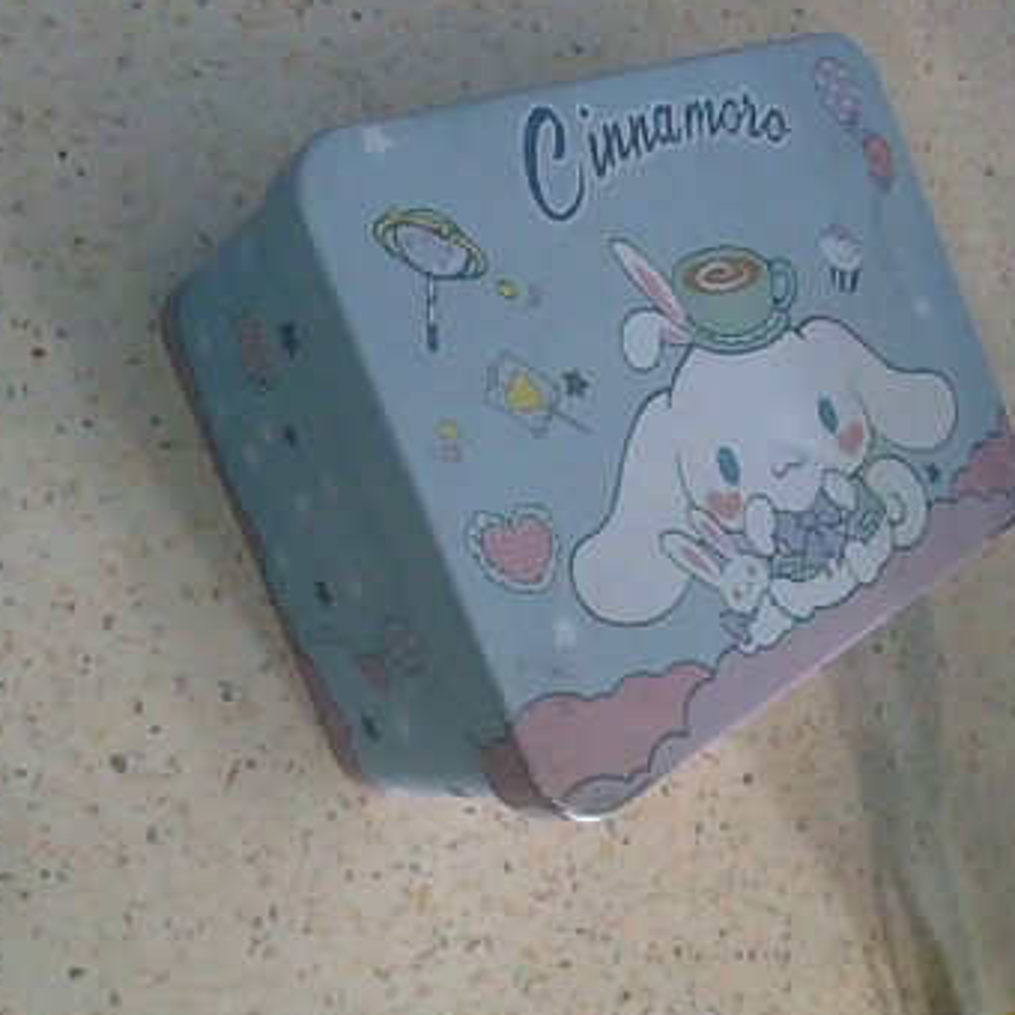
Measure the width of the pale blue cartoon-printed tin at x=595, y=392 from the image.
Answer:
12.6 centimetres
